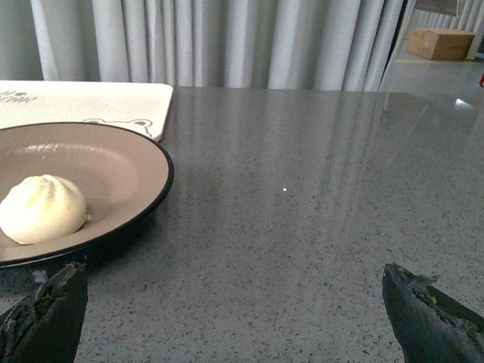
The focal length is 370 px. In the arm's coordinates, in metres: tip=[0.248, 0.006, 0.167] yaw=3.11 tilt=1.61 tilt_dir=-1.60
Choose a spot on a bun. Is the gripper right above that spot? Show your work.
Bun: at (41, 208)
Spot straight below the gripper: below the picture
Offset right in the picture ~ -0.109 m
Offset up in the picture ~ 0.123 m
Picture right, in the arm's axes = (cos(yaw), sin(yaw)) = (cos(3.11), sin(3.11)) = (-1.000, 0.032)
Picture up, in the arm's axes = (-sin(yaw), cos(yaw)) = (-0.032, -1.000)
Move = offset right * picture right + offset up * picture up = -0.109 * (-1.000, 0.032) + 0.123 * (-0.032, -1.000) = (0.105, -0.126) m
Target = tip + move = (0.248, 0.006) + (0.105, -0.126) = (0.353, -0.120) m
Distance to move = sqrt(0.105**2 + (-0.126)**2) = 0.164 m
Lined up (within 0.02 m)? 0.164 >= 0.02, so no
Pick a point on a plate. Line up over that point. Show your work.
Plate: at (119, 165)
Spot straight below the gripper: below the picture
Offset right in the picture ~ -0.080 m
Offset up in the picture ~ 0.229 m
Picture right, in the arm's axes = (cos(yaw), sin(yaw)) = (cos(3.11), sin(3.11)) = (-1.000, 0.032)
Picture up, in the arm's axes = (-sin(yaw), cos(yaw)) = (-0.032, -1.000)
Move = offset right * picture right + offset up * picture up = -0.080 * (-1.000, 0.032) + 0.229 * (-0.032, -1.000) = (0.073, -0.232) m
Target = tip + move = (0.248, 0.006) + (0.073, -0.232) = (0.321, -0.226) m
Distance to move = sqrt(0.073**2 + (-0.232)**2) = 0.243 m
Already lined up (within 0.02 m)? 0.243 >= 0.02, so no
